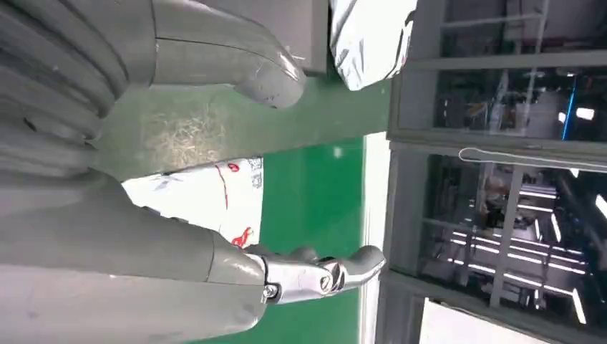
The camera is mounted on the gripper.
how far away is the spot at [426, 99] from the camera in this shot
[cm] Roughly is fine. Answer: 238 centimetres.
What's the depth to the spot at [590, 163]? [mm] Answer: 1752 millimetres.
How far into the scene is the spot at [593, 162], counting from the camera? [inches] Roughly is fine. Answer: 69 inches.
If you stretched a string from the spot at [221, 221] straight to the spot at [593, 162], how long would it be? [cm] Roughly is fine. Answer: 222 centimetres.
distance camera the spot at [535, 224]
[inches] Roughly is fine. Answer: 85 inches.
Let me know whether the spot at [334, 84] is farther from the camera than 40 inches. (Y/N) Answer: N.
